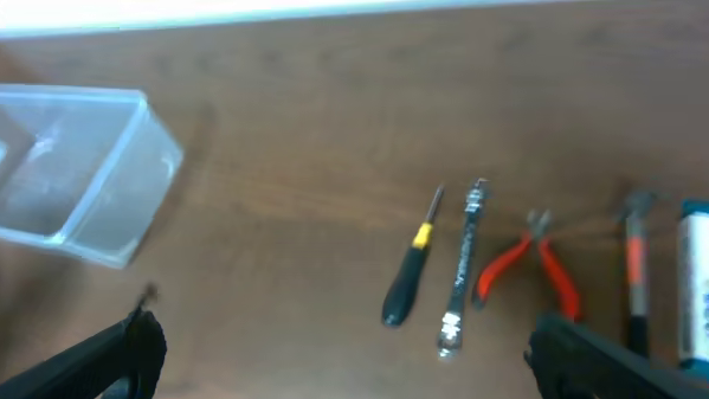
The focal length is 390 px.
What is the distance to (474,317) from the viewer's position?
0.329m

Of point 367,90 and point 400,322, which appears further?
point 367,90

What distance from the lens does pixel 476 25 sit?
0.502 meters

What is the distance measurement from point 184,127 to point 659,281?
0.551 meters

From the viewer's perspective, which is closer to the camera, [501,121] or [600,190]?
[600,190]

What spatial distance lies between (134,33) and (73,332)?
523mm

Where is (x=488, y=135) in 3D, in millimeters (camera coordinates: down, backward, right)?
(-68, -416, 143)

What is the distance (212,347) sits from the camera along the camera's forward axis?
362 millimetres

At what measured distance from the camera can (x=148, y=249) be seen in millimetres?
434

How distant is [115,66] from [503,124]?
620 mm

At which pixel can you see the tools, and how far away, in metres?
(463, 265), 0.351 metres

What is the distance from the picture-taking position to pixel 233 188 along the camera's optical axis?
452 millimetres

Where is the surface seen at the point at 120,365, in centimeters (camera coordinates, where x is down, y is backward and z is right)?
(3.4, -7.7, -4.8)

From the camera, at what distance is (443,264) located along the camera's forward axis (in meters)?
0.357

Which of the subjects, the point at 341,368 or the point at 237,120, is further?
the point at 237,120

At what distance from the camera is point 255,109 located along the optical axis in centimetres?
51.1

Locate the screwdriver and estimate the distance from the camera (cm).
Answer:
(408, 281), 34.1 cm

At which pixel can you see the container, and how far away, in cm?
[64,168], 53.4 cm

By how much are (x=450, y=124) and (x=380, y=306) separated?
21.6cm

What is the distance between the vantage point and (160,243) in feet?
1.425
